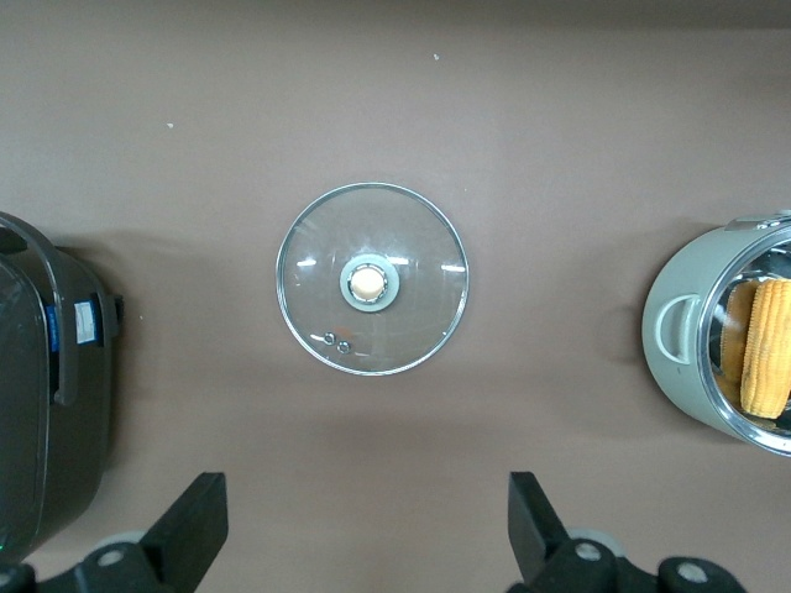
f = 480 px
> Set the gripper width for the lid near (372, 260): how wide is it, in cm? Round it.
Maybe 24 cm.
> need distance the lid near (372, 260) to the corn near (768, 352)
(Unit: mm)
Around 450 mm, point to point.
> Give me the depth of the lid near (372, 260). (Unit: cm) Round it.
The lid near (372, 260) sits about 57 cm away.
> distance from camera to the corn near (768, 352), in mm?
Looks like 517 mm.
